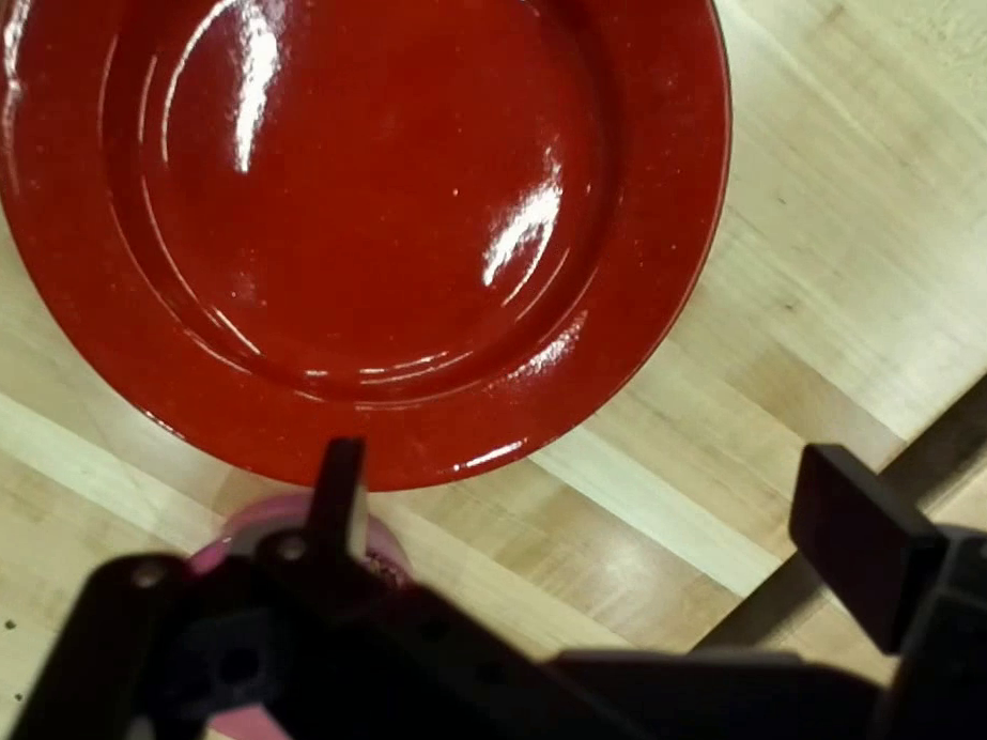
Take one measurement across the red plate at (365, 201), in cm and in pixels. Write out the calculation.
True size ≈ 25.7 cm
Opposite edges: (18, 244), (708, 244)
Size in pixels = 708 − 18 = 690 px
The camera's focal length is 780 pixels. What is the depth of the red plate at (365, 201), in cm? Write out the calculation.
Distance = focal length × true size ÷ size in pixels = 780 × 25.7 ÷ 690 = 29.1 cm
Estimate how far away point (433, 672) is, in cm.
8.3
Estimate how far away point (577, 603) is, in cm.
39.4
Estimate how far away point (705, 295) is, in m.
0.331
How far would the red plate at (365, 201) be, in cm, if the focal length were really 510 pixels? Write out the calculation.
Distance = focal length × true size ÷ size in pixels = 510 × 25.7 ÷ 690 = 19.0 cm
